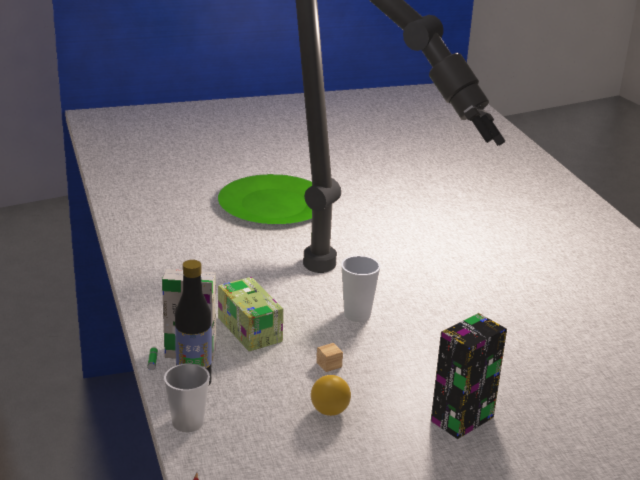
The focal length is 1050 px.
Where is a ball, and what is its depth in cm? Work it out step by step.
Position in the image: (330, 395)
Edges: (331, 375), (331, 415)
Apparent span = 415 - 375 = 40 px
True span ~ 6.5 cm
Depth = focal length * true span / apparent span = 1050 * 6.5 / 40 = 170.6 cm
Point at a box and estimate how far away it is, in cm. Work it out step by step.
Position in the image: (468, 374)
Edges: (457, 438), (476, 314)
Apparent span = sqrt((476 - 457)**2 + (438 - 314)**2) = 125 px
True span ~ 20.3 cm
Depth = focal length * true span / apparent span = 1050 * 20.3 / 125 = 170.5 cm
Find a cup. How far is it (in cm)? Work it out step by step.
Position in the image: (187, 395)
Edges: (187, 364), (187, 431)
Apparent span = 431 - 364 = 67 px
True span ~ 10.6 cm
Depth = focal length * true span / apparent span = 1050 * 10.6 / 67 = 166.1 cm
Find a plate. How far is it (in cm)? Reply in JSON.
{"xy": [267, 199], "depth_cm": 241.5}
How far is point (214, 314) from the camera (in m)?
1.83
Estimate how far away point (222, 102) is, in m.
2.95
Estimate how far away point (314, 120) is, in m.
2.00
